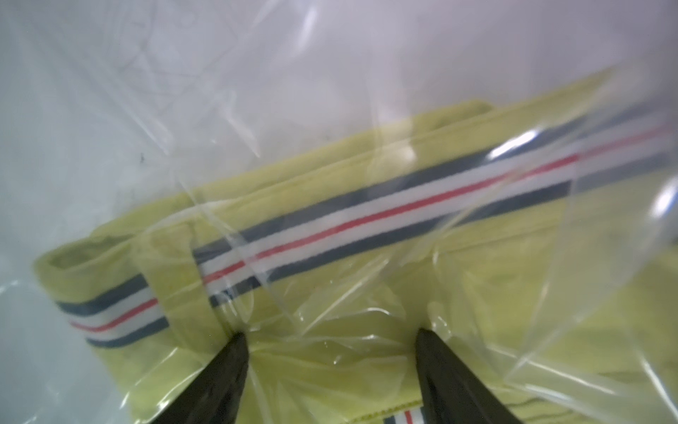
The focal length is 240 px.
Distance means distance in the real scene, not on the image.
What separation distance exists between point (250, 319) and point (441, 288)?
0.080 m

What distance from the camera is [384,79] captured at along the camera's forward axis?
8.6 centimetres

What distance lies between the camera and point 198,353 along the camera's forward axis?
0.324ft

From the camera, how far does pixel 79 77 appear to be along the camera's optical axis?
0.088 meters

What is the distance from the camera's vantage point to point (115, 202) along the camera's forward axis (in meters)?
0.094

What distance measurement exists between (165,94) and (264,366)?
10.7 centimetres

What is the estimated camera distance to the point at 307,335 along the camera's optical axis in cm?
9.9

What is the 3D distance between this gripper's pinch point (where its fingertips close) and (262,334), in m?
0.031

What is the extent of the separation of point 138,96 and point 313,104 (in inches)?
2.59

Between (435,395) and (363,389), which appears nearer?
(435,395)

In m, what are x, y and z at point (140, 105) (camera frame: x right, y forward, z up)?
(-0.073, 0.089, 0.036)

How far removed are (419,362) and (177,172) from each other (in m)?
0.118

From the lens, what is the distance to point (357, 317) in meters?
0.099

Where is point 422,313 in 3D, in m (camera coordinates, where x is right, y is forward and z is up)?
(0.036, 0.098, -0.040)

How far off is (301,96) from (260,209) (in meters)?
0.043

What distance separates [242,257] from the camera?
0.096 metres

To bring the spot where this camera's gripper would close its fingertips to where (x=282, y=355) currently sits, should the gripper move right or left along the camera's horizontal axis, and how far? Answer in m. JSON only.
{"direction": "left", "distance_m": 0.022}

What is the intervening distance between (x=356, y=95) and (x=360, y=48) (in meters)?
0.015

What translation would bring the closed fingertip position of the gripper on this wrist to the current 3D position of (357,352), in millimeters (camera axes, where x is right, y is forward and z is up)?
(9, 5, -6)

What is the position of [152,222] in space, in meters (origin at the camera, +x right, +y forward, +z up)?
(-0.074, 0.096, -0.005)

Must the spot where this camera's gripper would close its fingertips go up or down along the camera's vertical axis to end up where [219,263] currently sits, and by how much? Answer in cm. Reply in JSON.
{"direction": "up", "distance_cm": 3.0}

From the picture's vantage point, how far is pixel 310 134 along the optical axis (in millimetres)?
89

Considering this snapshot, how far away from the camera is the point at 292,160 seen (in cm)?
9.4
